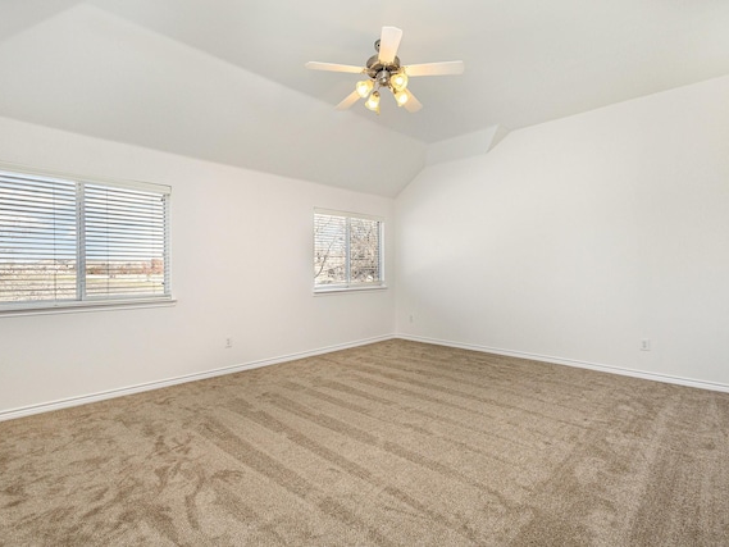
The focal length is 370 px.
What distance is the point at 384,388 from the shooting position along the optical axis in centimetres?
372

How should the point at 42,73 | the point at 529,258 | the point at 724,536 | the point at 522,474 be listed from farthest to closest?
the point at 529,258, the point at 42,73, the point at 522,474, the point at 724,536

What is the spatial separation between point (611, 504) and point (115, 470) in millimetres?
2812

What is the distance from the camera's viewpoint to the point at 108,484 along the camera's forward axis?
2.06 metres

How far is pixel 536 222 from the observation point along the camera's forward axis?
476 centimetres

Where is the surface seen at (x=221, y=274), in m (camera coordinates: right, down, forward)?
(-1.67, 0.01, 4.23)

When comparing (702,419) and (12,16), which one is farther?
(702,419)

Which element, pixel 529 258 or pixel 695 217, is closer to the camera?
pixel 695 217

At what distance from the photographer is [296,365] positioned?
461 cm

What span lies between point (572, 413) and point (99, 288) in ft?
14.4

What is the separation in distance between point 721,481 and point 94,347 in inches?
186

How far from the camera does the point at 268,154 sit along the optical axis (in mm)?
4379

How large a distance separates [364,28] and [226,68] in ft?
4.29

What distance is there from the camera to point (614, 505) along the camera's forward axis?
1913 mm

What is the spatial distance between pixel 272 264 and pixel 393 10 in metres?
3.09

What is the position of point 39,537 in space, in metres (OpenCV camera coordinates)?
(-1.49, 1.21, 1.66)

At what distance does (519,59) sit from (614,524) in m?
3.41

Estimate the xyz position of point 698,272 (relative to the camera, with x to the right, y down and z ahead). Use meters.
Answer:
(3.33, -0.01, 3.69)

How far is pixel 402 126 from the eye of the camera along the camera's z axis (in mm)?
4792

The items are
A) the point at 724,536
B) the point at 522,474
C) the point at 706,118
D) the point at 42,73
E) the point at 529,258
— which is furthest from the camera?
the point at 529,258

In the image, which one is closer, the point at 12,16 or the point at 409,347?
the point at 12,16

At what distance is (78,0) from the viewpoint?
7.86 ft

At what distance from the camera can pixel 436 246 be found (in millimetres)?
5820
